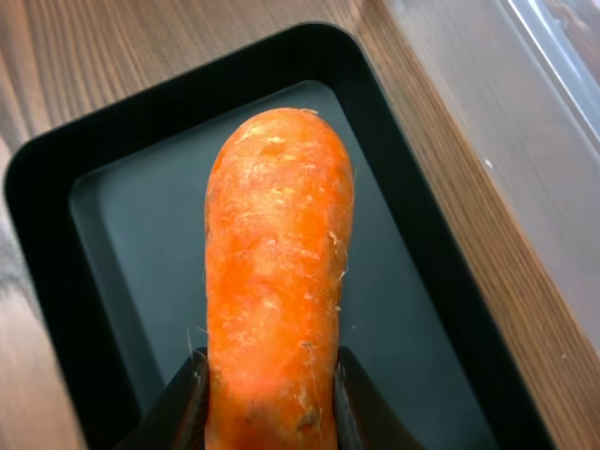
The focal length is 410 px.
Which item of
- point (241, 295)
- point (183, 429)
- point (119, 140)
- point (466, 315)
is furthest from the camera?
point (119, 140)

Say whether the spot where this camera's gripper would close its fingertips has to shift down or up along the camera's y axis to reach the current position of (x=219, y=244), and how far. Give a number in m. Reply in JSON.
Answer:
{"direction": "up", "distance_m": 0.030}

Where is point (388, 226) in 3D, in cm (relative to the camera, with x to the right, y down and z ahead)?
(4.8, 0.1, 22.7)

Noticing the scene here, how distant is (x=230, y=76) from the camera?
0.698ft

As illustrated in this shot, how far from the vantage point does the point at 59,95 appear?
9.34 inches

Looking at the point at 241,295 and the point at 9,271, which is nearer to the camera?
the point at 241,295

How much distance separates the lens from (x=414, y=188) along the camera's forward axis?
0.648 feet

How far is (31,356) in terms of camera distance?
21.6 centimetres

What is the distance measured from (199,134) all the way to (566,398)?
0.244 metres

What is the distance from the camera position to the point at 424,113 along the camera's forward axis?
0.779ft

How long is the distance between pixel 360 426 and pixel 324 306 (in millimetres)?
30

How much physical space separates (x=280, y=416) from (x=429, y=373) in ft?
0.537

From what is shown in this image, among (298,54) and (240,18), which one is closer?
(298,54)

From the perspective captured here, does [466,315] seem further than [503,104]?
No

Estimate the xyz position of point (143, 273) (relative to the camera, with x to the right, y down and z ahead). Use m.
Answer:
(-0.088, 0.027, 0.222)

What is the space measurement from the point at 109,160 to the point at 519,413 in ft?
0.803

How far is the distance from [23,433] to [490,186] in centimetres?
29.1

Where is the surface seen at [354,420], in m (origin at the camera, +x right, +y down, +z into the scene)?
(0.008, 0.030, 0.063)

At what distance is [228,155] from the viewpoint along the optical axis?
0.322ft

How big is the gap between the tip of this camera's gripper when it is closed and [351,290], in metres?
0.132

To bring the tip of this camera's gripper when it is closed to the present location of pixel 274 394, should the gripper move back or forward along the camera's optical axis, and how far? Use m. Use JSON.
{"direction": "back", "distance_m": 0.018}

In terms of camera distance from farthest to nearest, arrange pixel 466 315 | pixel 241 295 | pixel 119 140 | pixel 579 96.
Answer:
pixel 579 96, pixel 119 140, pixel 466 315, pixel 241 295

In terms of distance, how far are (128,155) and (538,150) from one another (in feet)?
0.766

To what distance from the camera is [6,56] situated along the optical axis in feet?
0.789

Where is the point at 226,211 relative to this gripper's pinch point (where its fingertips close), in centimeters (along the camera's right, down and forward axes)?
(-1.0, -3.7, -0.3)

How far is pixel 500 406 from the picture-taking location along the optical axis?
0.198 meters

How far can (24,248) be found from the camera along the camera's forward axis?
185 mm
